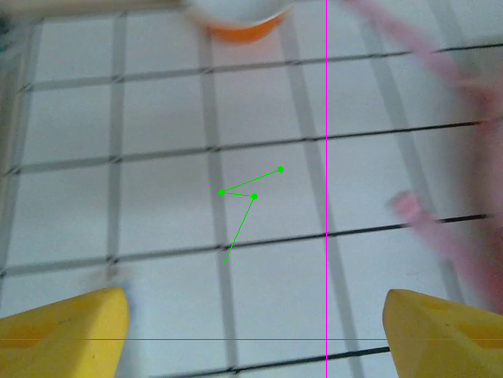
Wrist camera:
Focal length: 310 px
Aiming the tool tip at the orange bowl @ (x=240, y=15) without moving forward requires 1 inch left and 4 inches up.
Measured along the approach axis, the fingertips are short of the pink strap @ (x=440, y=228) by 7 inches.
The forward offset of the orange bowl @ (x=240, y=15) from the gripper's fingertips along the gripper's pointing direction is 13 inches.
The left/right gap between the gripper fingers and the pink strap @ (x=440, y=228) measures 7 inches right.
